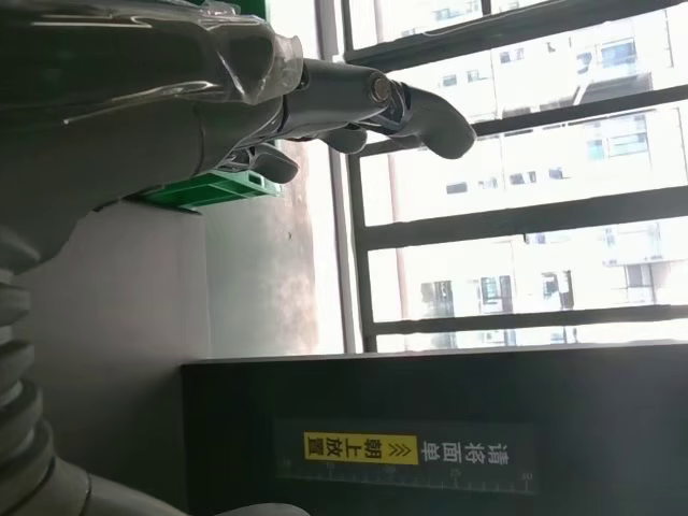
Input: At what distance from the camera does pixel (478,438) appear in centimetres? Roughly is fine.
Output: about 32 cm
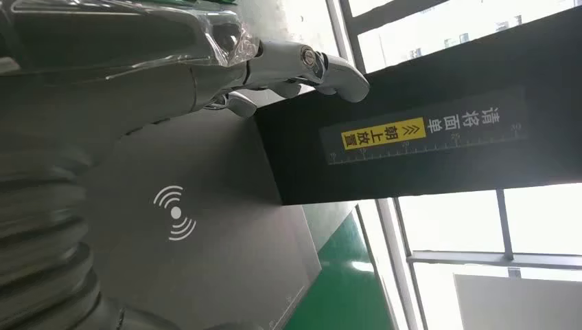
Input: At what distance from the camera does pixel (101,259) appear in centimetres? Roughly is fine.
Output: about 21 cm
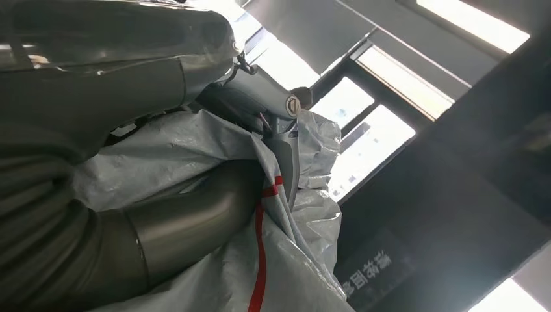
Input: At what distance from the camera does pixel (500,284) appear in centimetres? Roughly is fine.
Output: about 24 cm
